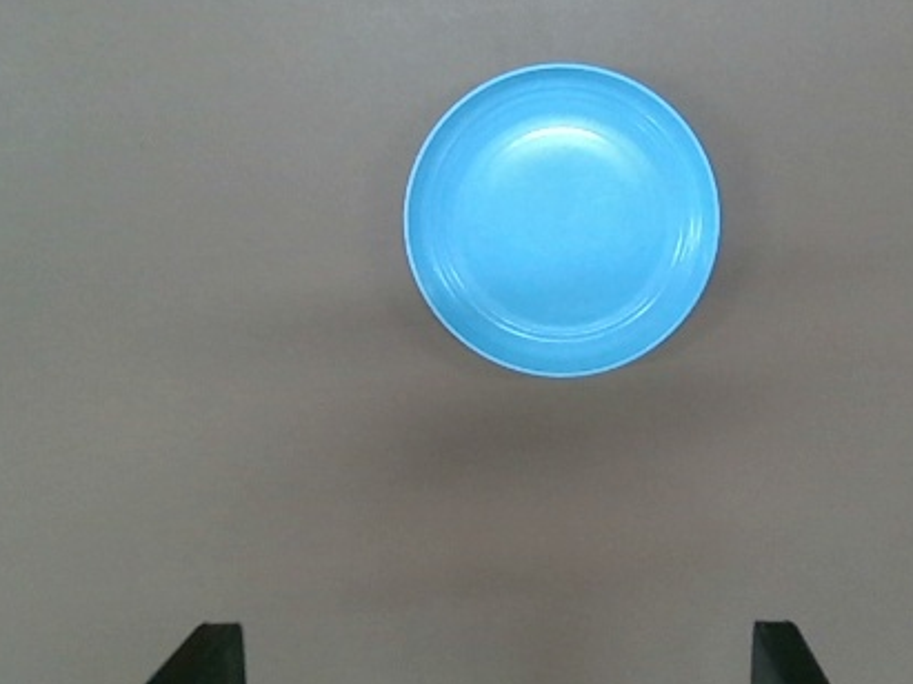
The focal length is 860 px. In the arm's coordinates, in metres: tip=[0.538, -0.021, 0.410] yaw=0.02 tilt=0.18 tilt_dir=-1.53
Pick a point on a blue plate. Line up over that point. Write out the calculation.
Blue plate: at (560, 196)
Where the gripper would land: (535, 243)
Error right in the image ≈ 0.017 m
Error up in the image ≈ 0.031 m
Image right, in the arm's axes = (cos(yaw), sin(yaw)) = (cos(0.02), sin(0.02)) = (1.000, 0.020)
Image up, in the arm's axes = (-sin(yaw), cos(yaw)) = (-0.020, 1.000)
Move = error right · image right + error up · image up = 0.017 · (1.000, 0.020) + 0.031 · (-0.020, 1.000) = (0.016, 0.031) m
New position = tip + move = (0.538, -0.021) + (0.016, 0.031) = (0.554, 0.010) m
Length of the move = √(0.016² + 0.031²) = 0.035 m
Lined up already (within 0.02 m)? 0.035 ≥ 0.02, so no
